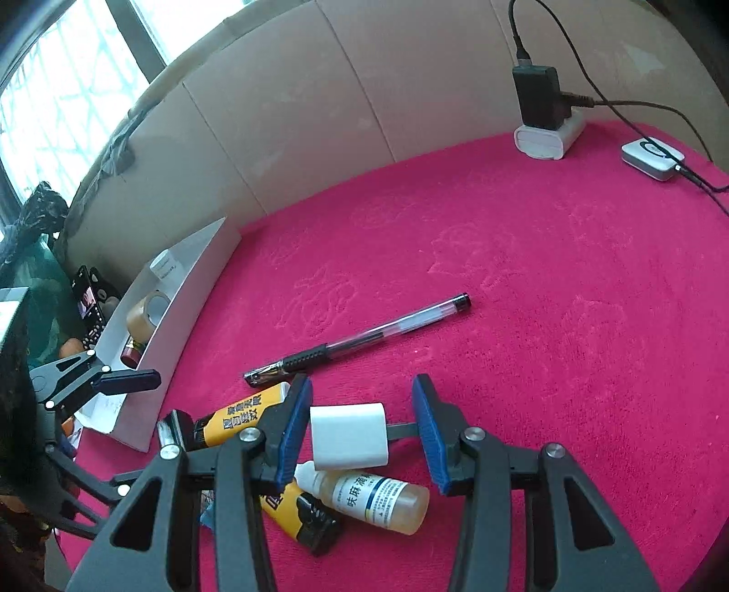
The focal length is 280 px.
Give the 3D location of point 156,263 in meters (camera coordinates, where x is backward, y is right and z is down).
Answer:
(-0.286, -0.263, -0.056)

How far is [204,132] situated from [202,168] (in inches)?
2.18

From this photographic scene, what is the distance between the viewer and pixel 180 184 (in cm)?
32.7

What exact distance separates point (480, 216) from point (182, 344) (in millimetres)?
292

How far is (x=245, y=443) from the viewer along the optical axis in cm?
7.1

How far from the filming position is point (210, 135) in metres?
0.28

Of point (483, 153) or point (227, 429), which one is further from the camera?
point (483, 153)

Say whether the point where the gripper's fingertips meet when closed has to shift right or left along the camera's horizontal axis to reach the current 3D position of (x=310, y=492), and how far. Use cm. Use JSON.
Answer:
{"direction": "left", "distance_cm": 2.2}

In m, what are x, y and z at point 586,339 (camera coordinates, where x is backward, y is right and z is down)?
(-0.101, 0.105, 0.015)

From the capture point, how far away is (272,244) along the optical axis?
0.985ft

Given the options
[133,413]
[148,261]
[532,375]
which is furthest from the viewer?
[148,261]

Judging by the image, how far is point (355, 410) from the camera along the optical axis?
0.10 metres

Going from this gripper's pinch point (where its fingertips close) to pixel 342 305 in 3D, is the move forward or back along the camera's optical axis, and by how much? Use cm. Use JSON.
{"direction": "forward", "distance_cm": 5.7}

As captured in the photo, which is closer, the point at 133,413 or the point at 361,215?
the point at 133,413

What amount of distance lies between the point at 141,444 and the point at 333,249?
0.814 ft

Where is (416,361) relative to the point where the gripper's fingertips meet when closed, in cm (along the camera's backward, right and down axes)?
(-0.7, 2.6, -1.0)

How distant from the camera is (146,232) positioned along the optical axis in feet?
1.25

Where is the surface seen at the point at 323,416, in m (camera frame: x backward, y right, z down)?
(-0.098, -0.014, 0.040)

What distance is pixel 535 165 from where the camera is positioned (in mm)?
203

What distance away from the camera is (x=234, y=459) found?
0.210 ft

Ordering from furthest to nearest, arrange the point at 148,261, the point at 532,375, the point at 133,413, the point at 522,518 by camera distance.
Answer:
the point at 148,261 → the point at 133,413 → the point at 532,375 → the point at 522,518

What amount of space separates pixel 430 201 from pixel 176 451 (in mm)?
242

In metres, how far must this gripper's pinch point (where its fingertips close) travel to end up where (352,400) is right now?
0.01

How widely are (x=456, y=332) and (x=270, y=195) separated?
1.069 feet

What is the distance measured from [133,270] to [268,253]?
1.338 ft

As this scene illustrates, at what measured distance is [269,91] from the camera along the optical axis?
0.25 metres

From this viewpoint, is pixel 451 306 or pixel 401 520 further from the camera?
pixel 451 306
